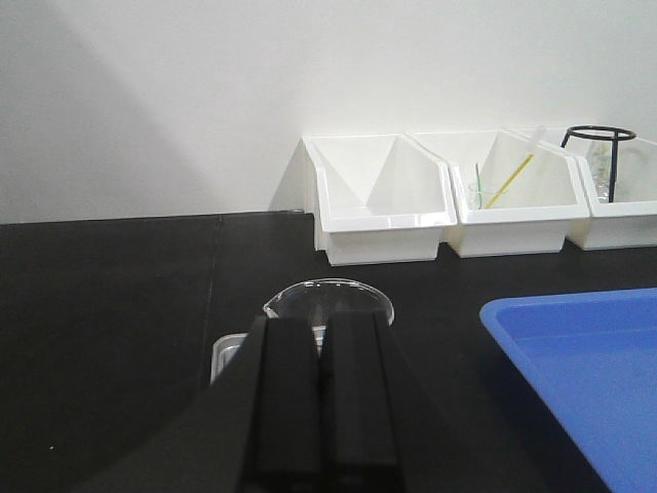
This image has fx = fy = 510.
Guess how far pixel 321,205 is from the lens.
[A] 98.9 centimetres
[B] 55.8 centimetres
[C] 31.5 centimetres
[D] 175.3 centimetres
B

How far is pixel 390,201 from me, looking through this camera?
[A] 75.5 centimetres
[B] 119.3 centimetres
A

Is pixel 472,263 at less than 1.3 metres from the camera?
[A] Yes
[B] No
A

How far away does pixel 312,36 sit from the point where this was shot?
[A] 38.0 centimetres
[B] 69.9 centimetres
B

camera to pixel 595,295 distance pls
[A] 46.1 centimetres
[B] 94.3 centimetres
A

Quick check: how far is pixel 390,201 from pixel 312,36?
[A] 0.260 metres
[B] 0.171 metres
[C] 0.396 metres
A

